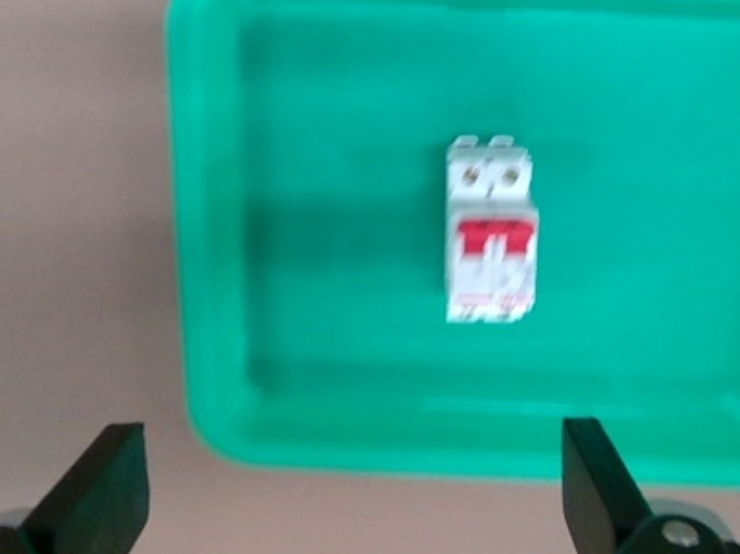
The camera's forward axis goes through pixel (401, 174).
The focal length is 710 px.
Taking the camera as the origin, where is the breaker? Express it as x, y, z in inches along x right, y up, z backward. -> 1.5, -0.7, -11.6
